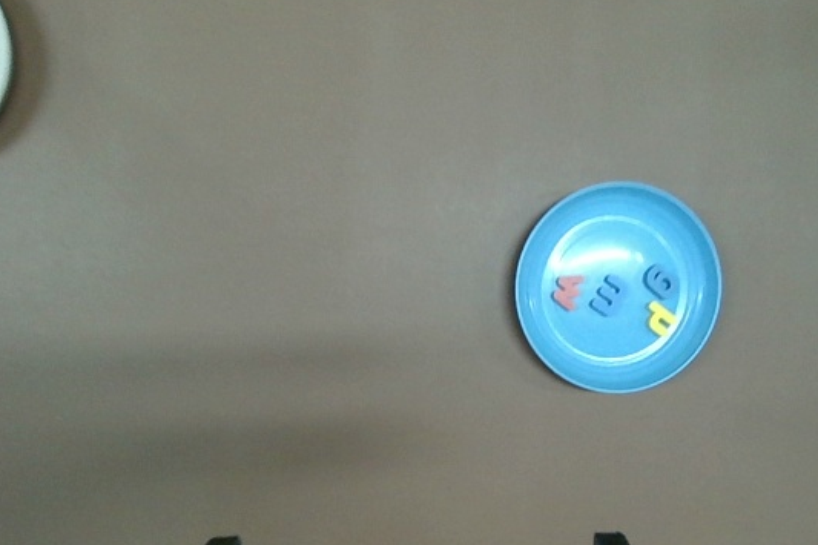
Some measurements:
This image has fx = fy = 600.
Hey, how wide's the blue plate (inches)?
7.8
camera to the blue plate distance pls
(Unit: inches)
22.3
